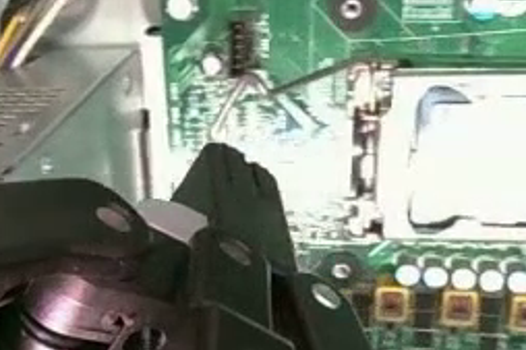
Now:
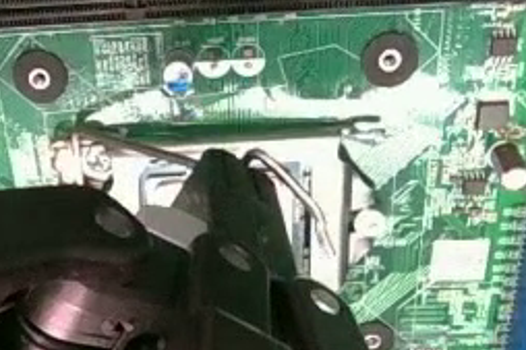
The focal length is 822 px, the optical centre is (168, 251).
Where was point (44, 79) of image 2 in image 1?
[355, 9]
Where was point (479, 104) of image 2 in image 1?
out of view
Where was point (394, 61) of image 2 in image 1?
out of view
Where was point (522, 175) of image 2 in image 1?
out of view
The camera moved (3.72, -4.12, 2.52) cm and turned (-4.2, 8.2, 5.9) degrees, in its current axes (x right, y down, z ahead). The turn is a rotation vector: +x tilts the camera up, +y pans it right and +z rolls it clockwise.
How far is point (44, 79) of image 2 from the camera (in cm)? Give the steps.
Same point in image 1: (355, 9)
Lens distortion: small
With the camera's turn undone = (355, 9) rotated by (4.2, -8.2, -5.9) degrees = (209, -65)
Shift in x = 209 - 44 = 165 px
Pixels from centre = 209 - 168 = 41 px
Depth = (focal length × move right - pixels from centre × move ahead) / shift = (822 × 3.72 - 41 × 2.52) / 165 = (3057.84 - 103.32) / 165 = 2954.52 / 165 = 17.9 cm
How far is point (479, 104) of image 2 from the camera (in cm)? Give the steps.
Same point in image 1: out of view, so can't triangulate
Estimated depth ≈ 17.6 cm
